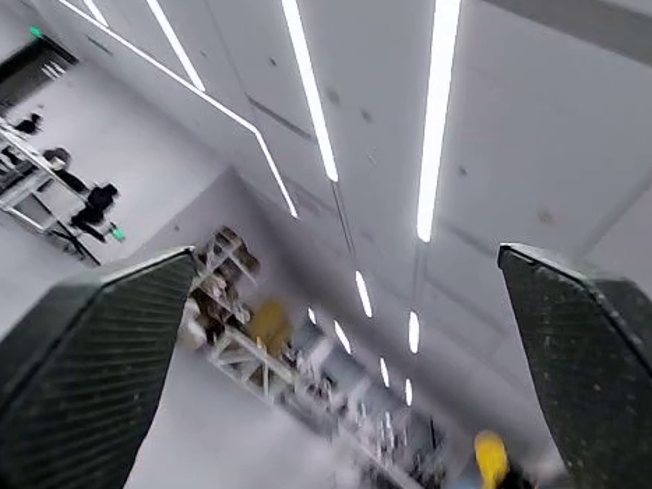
1. Depth of pixel <112, 418> from the viewer? Answer in a sentence.
The camera sees pixel <112, 418> at a depth of 71 mm.
2. How far is pixel <641, 305> from me, looking through this camera? Answer in a sentence.
Pixel <641, 305> sits 63 mm from the camera.
3. distance camera pixel <69, 477>
Answer in a sentence.
Pixel <69, 477> appears at a camera distance of 62 mm.
4. Pixel <66, 329> vs pixel <158, 387>, which is nearer the lens? Answer in a sentence.
Of pixel <66, 329> and pixel <158, 387>, the lower depth value goes to pixel <66, 329>.
5. Estimate the distance from the camera to pixel <154, 370>. Answer in a sentence.
The distance from the camera to pixel <154, 370> is 84 mm.
6. How far back from the lens is pixel <145, 266>? Answer in a sentence.
The distance between the lens and pixel <145, 266> is 80 mm.
7. Now find how far pixel <112, 418> is from pixel <641, 305>. Answer in a sentence.
As the crow flies, pixel <641, 305> to pixel <112, 418> is 85 mm.
